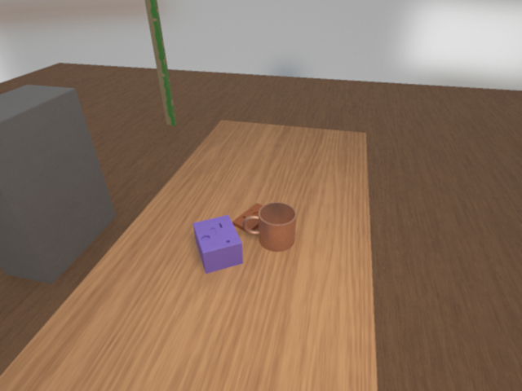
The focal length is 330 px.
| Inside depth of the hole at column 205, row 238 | 0.6 cm |
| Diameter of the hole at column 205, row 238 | 1.9 cm |
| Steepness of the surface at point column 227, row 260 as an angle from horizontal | 90° |
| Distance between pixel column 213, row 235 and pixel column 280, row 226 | 14.5 cm |
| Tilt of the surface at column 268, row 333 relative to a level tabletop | 0° |
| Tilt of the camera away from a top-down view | 55° |
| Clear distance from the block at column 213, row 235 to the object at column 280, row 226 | 2.6 cm |
